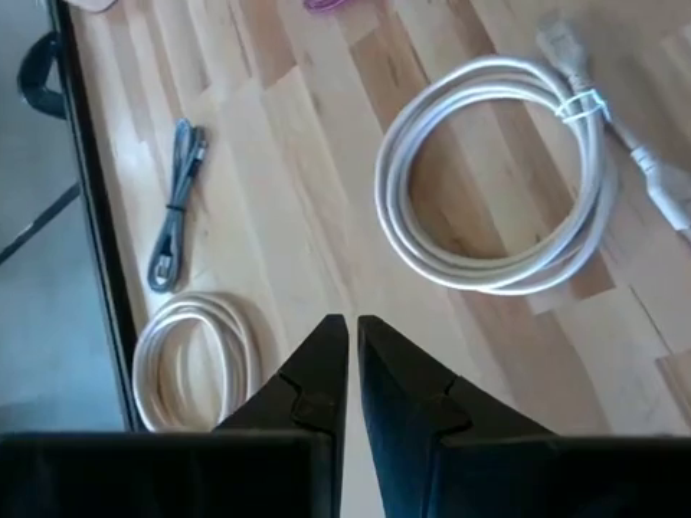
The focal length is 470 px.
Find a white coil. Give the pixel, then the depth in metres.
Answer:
(503, 171), 0.294 metres

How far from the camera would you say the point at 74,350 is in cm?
206.0

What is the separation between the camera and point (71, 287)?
2.108m

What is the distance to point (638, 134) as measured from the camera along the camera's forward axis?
0.260m

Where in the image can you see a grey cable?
(177,202)

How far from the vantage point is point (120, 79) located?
515mm

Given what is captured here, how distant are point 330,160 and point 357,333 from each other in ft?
0.913

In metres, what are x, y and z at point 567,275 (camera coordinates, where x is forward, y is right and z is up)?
(0.259, 0.120, -0.009)

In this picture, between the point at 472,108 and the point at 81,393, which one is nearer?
the point at 472,108

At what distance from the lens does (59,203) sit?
2224 mm

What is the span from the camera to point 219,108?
0.428 metres

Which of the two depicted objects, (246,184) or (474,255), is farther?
(246,184)

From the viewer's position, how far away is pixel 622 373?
256 mm

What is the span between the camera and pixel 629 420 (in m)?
0.252

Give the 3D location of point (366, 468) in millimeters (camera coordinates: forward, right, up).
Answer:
(328, 14, -147)

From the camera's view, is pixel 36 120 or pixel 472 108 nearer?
pixel 472 108

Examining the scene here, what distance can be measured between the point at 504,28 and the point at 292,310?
0.244 meters

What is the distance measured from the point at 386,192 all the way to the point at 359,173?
0.039 metres

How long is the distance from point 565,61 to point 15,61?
329.0cm
